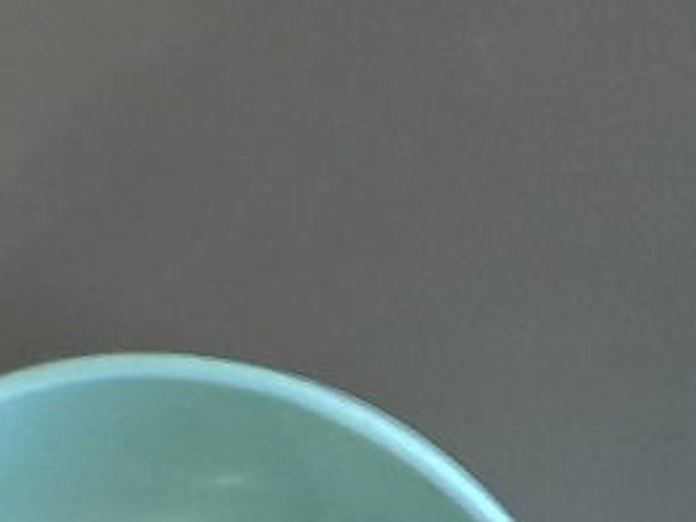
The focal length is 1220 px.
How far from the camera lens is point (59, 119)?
9.07 inches

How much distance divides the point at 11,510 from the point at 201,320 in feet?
0.149

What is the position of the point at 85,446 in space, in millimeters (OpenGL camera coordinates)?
(-42, -29, -202)

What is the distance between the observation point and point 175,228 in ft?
0.746

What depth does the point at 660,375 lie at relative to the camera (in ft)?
0.697

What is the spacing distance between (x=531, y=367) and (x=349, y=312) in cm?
3.4

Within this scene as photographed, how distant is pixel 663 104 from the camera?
20.9cm

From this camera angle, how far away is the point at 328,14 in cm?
21.9

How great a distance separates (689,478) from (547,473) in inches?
0.95

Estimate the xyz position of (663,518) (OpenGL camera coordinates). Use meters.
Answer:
(0.054, -0.044, -0.214)

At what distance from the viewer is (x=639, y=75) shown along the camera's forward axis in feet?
0.688

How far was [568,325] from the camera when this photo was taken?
0.215 metres

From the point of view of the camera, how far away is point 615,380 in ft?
0.703

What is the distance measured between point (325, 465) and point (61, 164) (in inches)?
3.00

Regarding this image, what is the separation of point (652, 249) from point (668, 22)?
4.0cm

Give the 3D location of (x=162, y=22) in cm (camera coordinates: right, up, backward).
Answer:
(-3.5, 4.4, -22.5)

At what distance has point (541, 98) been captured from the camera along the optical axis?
21.3 cm
